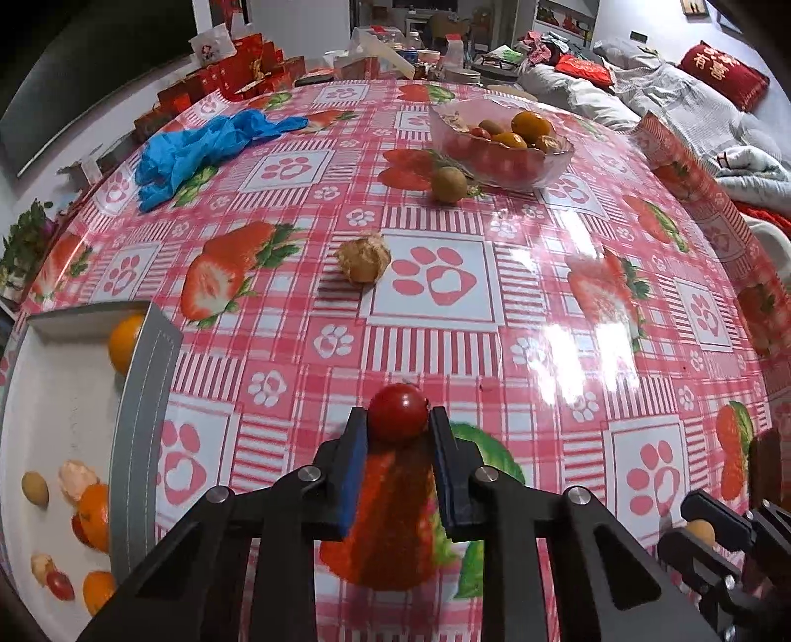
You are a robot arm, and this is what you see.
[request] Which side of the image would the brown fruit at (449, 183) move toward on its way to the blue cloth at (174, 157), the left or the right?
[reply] left
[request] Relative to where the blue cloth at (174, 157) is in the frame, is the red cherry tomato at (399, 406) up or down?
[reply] down
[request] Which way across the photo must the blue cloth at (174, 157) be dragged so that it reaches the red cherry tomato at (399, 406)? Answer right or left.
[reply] right
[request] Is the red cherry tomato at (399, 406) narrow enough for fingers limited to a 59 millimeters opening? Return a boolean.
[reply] true
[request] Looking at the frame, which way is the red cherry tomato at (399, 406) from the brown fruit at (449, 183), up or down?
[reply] down
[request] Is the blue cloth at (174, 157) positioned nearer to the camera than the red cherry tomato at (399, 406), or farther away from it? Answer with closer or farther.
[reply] farther
